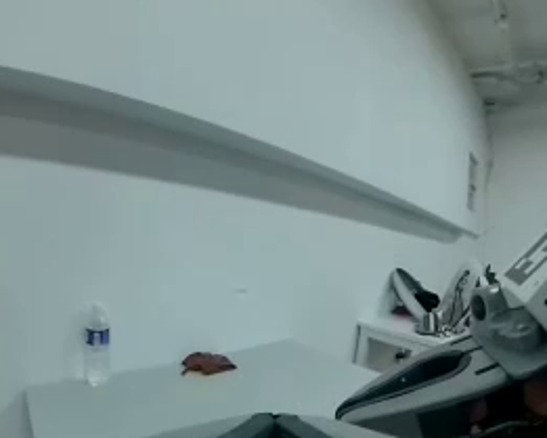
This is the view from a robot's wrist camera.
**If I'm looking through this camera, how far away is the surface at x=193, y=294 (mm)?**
approx. 965 millimeters

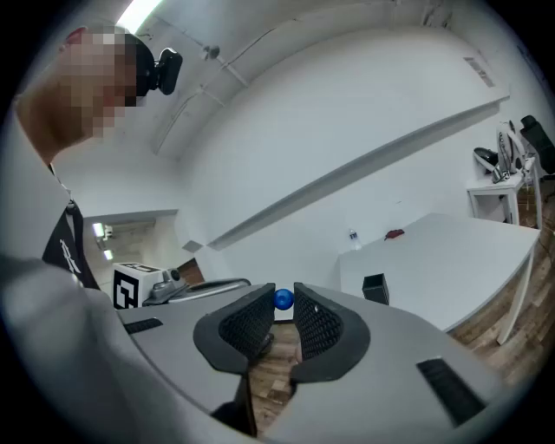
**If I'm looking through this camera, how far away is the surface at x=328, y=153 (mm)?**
approx. 979 millimeters

